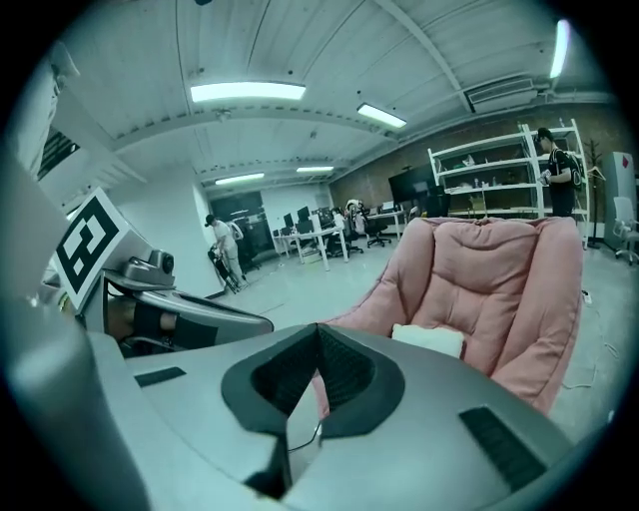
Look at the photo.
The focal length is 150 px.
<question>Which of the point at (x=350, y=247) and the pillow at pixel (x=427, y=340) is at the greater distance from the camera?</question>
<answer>The point at (x=350, y=247).</answer>
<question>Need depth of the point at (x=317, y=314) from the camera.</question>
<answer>1.59 m.</answer>
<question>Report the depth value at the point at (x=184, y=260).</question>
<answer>2.22 m.</answer>
